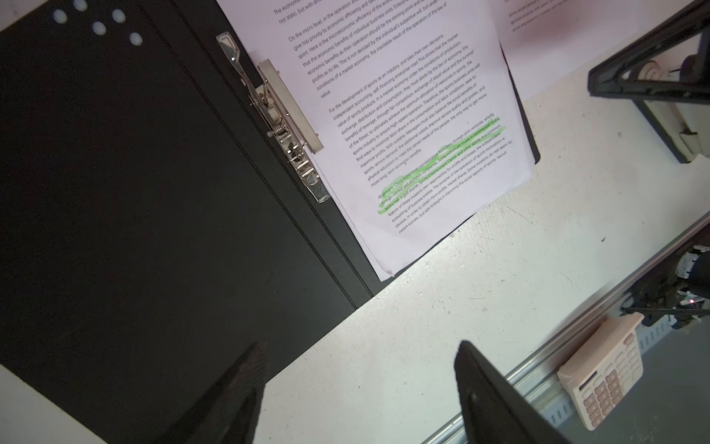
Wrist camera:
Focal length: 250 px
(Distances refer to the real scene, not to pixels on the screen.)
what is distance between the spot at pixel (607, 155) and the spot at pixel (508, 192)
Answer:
The direct distance between the spot at pixel (607, 155) and the spot at pixel (508, 192) works out to 148 millimeters.
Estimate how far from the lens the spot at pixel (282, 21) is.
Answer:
The spot at pixel (282, 21) has a depth from the camera of 195 millimeters.
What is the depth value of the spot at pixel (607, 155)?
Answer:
The spot at pixel (607, 155) lies at roughly 302 millimeters from the camera.
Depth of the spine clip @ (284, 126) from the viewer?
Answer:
The camera is separated from the spine clip @ (284, 126) by 203 millimeters.
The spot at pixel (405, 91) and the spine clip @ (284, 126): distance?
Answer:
The distance separating the spot at pixel (405, 91) and the spine clip @ (284, 126) is roughly 113 millimeters.
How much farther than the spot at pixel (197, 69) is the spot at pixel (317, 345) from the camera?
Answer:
The depth of the spot at pixel (317, 345) minus the depth of the spot at pixel (197, 69) comes out to 62 millimeters.
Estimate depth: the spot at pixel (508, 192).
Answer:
The spot at pixel (508, 192) is at a depth of 275 millimeters.
